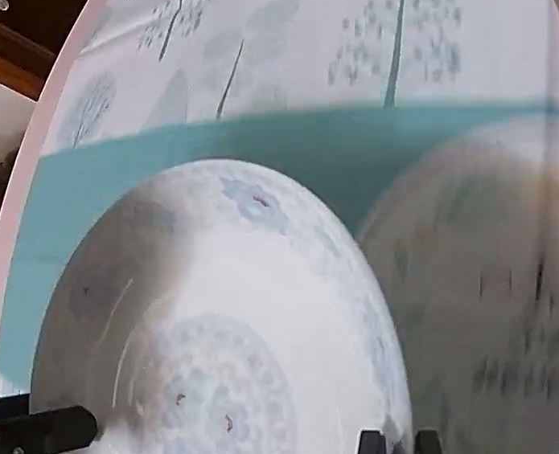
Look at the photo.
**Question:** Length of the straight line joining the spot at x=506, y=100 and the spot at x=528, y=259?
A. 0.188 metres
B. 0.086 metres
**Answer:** B. 0.086 metres

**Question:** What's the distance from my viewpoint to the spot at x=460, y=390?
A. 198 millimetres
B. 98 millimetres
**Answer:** A. 198 millimetres

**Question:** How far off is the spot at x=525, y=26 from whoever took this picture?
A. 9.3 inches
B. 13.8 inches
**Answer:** A. 9.3 inches

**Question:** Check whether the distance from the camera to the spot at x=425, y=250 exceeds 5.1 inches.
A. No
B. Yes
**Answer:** B. Yes

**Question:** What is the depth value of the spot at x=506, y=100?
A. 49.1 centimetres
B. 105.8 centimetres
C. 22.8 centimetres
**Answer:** C. 22.8 centimetres

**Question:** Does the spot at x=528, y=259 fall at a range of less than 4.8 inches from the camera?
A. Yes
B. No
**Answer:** B. No

